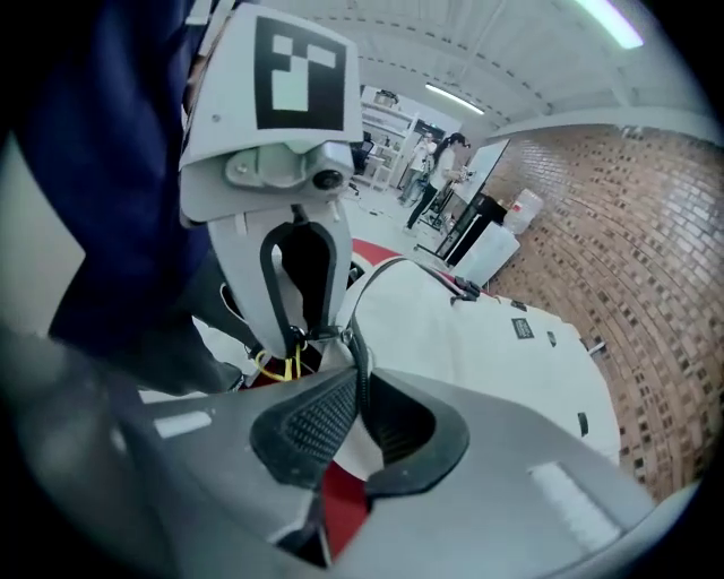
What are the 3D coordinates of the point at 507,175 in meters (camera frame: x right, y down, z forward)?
(2.131, -1.636, 1.879)

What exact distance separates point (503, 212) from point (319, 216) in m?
2.202

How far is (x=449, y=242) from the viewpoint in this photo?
202.6 cm

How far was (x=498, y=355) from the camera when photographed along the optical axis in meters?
0.170

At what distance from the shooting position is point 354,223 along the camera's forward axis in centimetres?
216.1

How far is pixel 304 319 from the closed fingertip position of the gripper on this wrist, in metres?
0.067

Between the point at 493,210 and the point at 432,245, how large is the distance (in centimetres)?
92.7

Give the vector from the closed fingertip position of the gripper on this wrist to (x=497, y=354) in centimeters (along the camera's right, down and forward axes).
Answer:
(16.9, 3.6, 6.6)

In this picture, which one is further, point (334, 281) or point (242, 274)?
point (334, 281)

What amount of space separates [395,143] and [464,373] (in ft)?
13.945

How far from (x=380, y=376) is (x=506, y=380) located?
172mm

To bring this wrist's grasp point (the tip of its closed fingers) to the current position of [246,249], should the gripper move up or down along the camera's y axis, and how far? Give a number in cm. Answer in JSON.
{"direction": "up", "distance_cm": 7.6}

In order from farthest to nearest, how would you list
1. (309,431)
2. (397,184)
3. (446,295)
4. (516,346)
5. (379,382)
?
(397,184)
(446,295)
(516,346)
(379,382)
(309,431)

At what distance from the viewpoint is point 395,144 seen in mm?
3022

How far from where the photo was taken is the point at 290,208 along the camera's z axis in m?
0.111

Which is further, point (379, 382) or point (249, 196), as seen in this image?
point (249, 196)

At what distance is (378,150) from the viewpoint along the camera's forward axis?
10.075 feet

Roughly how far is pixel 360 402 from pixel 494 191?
3244 mm

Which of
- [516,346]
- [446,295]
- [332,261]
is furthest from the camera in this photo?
[446,295]

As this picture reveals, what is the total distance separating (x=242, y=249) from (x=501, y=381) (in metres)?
0.263

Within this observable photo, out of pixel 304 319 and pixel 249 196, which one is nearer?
pixel 249 196

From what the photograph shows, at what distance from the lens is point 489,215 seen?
1587 mm

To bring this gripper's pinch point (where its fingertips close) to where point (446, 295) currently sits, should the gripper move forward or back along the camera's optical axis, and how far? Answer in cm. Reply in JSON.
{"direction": "forward", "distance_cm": 16.8}

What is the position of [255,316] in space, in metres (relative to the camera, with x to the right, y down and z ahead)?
(-0.078, 0.023, 0.105)

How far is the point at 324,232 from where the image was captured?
0.130 m

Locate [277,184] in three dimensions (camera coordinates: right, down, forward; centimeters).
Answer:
(-5.8, -6.4, 9.5)

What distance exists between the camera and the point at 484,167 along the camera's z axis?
1.540m
